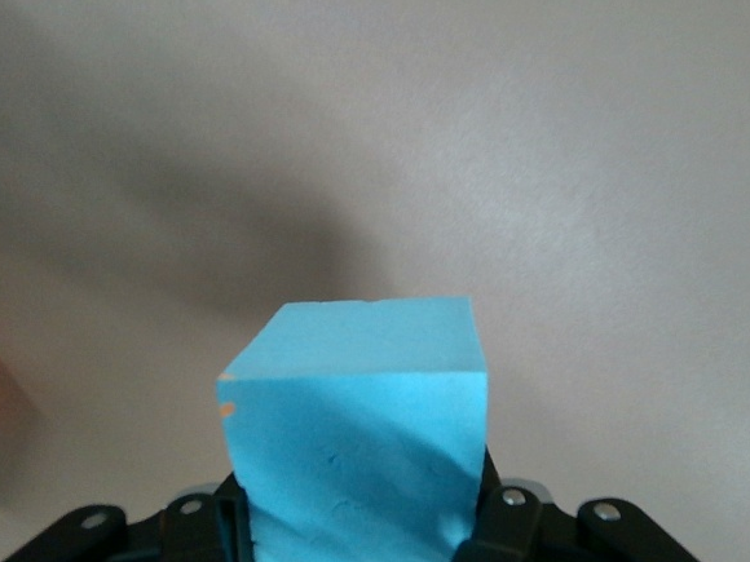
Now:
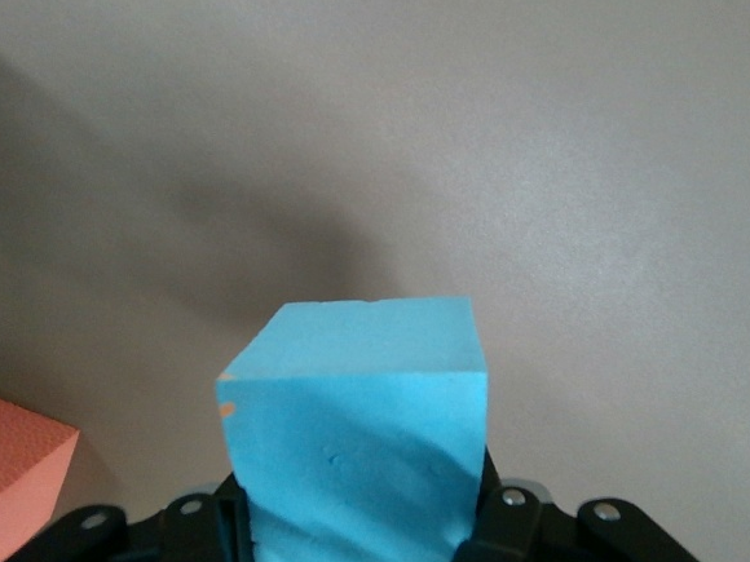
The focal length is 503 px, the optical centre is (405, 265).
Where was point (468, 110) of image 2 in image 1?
[412, 37]
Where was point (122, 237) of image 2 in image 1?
[44, 150]
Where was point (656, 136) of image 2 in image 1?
[597, 75]
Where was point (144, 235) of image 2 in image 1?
[69, 150]
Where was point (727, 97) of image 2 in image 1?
[667, 41]
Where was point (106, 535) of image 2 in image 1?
on the gripper
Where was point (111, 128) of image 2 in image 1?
[33, 30]
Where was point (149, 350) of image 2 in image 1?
[72, 273]
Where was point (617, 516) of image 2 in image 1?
on the gripper
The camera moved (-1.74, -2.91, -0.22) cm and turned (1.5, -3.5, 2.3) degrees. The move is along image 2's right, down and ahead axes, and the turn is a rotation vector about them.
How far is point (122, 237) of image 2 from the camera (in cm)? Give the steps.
In image 1: (44, 150)
Lens distortion: small
Without the rotation = (44, 150) rotated by (-1.5, 3.5, -2.3) degrees = (87, 181)
Disparity in y = 181 - 237 = -56 px
Pixels from centre = 181 - 265 = -84 px
Depth = (focal length * move down - pixels from centre * move ahead) / disparity = (503 * (-2.91) - (-84) * (-0.22)) / (-56) = (-1463.73 - 18.48) / (-56) = -1482.21 / (-56) = 26.5 cm
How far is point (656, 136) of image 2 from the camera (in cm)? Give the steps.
In image 1: (597, 75)
Lens distortion: small
Without the rotation = (597, 75) rotated by (-1.5, 3.5, -2.3) degrees = (623, 77)
Disparity in y = 77 - 136 = -59 px
Pixels from centre = 77 - 265 = -188 px
Depth = (focal length * move down - pixels from centre * move ahead) / disparity = (503 * (-2.91) - (-188) * (-0.22)) / (-59) = (-1463.73 - 41.36) / (-59) = -1505.09 / (-59) = 25.5 cm
